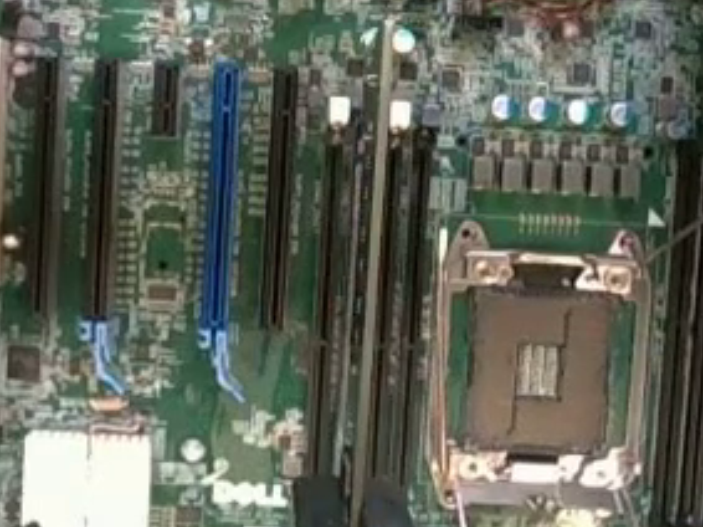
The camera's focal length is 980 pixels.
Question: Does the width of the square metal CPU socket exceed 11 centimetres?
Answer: No

